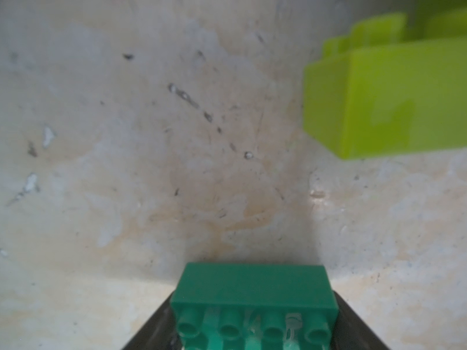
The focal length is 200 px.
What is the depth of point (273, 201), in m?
0.08
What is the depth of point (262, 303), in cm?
7.2
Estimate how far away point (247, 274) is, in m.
0.08
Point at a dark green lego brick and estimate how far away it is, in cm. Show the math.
Location: (254, 285)
Endpoints: (171, 306), (338, 306)
Size in pixels = 338 - 171 = 167 px
True size ≈ 6.2 cm
Depth = focal length * true size / size in pixels = 200 * 6.2 / 167 = 7.4 cm
